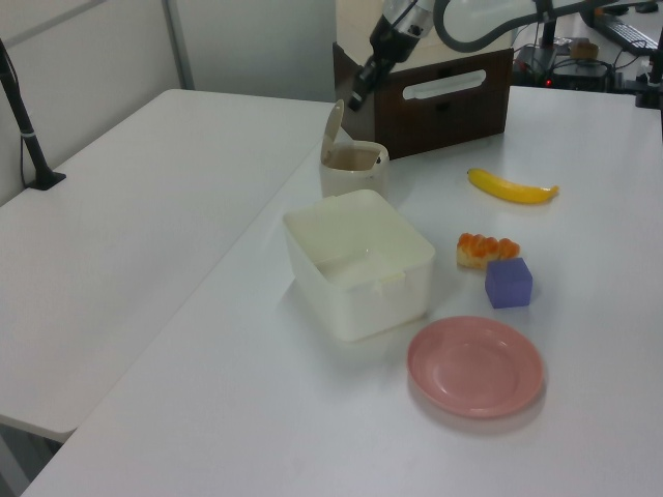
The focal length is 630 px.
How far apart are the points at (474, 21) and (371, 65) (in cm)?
23.3
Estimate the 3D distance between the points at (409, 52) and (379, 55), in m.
0.05
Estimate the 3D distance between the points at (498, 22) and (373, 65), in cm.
25.0
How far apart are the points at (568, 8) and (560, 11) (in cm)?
0.9
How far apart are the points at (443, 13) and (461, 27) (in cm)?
3.2
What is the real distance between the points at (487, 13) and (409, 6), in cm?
15.7
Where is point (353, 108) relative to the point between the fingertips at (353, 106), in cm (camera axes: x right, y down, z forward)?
0.0, 0.7, -1.3
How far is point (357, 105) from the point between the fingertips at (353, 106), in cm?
1.6
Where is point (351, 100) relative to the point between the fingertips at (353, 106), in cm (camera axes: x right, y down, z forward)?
-0.4, -0.5, -2.0
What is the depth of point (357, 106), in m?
1.14
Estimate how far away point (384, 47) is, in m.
1.03
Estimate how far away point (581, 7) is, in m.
0.83
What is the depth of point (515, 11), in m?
0.85
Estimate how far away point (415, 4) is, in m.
0.98
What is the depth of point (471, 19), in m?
0.86
